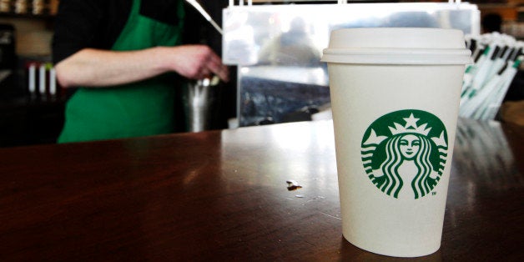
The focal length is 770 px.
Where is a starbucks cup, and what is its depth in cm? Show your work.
Position in the image: (394, 133)
Edges: (392, 254), (397, 29)
Apparent size = sqrt((397 - 392)^2 + (254 - 29)^2) = 225 px
True size: about 14.4 cm
Distance from the camera = focal length * true size / apparent size = 770 * 14.4 / 225 = 49.3 cm
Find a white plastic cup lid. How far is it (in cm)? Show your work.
Position in the image: (396, 46)
Edges: (324, 49), (470, 51)
Apparent size = sqrt((470 - 324)^2 + (51 - 49)^2) = 146 px
True size: about 9.0 cm
Distance from the camera = focal length * true size / apparent size = 770 * 9.0 / 146 = 47.5 cm
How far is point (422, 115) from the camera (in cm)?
48.8
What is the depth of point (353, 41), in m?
0.489
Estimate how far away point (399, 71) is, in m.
0.481
